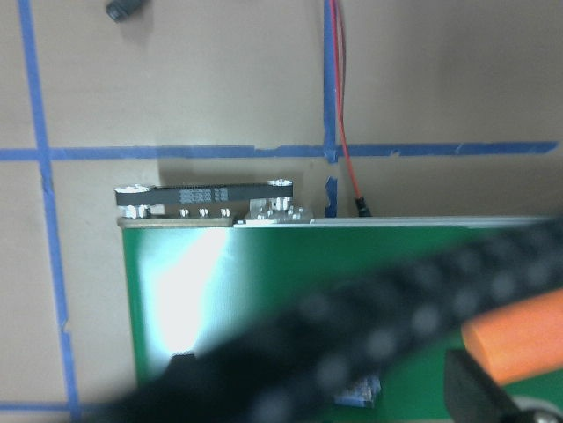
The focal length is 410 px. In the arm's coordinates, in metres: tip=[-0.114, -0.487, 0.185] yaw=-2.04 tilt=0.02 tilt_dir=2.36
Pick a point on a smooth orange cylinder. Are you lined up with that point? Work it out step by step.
Smooth orange cylinder: at (515, 341)
Where the gripper would land: (312, 336)
Gap right in the picture ~ 0.124 m
Gap up in the picture ~ -0.032 m
Picture right, in the arm's axes = (cos(yaw), sin(yaw)) = (cos(-2.04), sin(-2.04)) = (-0.452, -0.892)
Picture up, in the arm's axes = (-sin(yaw), cos(yaw)) = (0.892, -0.452)
Move = gap right * picture right + gap up * picture up = 0.124 * (-0.452, -0.892) + (-0.032) * (0.892, -0.452) = (-0.085, -0.096) m
New position = tip + move = (-0.114, -0.487) + (-0.085, -0.096) = (-0.199, -0.583) m
Distance to move = sqrt((-0.085)**2 + (-0.096)**2) = 0.128 m
Lined up (within 0.02 m)? 0.128 >= 0.02, so no
